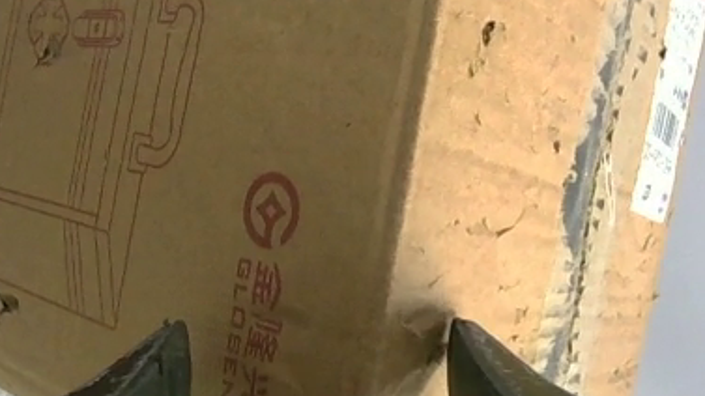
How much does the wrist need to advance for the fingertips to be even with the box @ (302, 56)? 4 cm
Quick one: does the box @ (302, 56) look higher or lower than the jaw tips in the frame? higher
